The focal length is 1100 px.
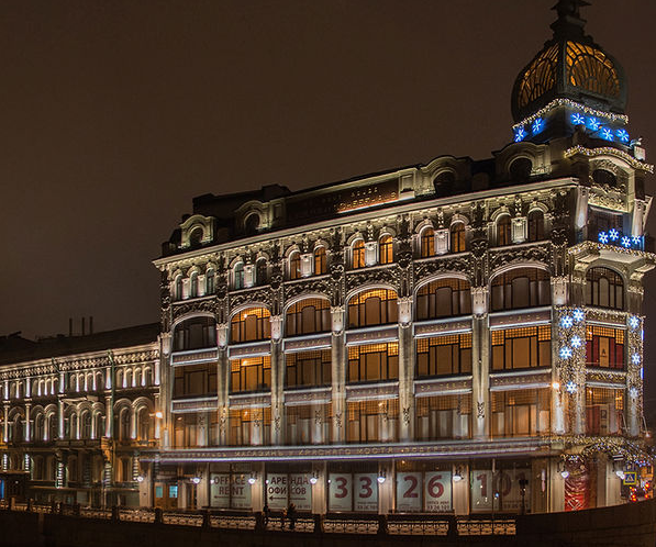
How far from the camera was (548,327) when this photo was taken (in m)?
57.9

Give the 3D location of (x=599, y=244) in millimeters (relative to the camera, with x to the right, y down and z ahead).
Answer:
(13837, -1491, 57112)

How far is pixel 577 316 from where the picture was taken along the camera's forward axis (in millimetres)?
57358

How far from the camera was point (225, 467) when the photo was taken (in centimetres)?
7218

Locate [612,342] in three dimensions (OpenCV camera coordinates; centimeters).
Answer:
(1519, 367, 5991)

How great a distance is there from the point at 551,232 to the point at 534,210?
166cm

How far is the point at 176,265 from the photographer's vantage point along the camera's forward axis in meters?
78.2

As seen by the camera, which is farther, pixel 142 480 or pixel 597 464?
pixel 142 480

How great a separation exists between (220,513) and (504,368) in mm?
17516

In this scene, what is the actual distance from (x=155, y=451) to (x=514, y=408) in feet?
94.9

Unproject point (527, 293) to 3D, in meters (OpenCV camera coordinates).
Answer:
(10.58, 1.07, 59.14)

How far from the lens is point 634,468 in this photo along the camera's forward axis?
58.6 meters

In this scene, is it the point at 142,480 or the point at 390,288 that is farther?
the point at 142,480

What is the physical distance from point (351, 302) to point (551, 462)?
16.2 metres

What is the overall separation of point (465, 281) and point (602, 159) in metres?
9.78

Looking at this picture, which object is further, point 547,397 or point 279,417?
point 279,417

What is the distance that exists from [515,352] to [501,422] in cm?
380

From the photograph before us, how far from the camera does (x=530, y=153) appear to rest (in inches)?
2360

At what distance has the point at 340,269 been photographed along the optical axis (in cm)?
6662

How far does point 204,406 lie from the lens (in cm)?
7468

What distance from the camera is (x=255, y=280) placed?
238 ft
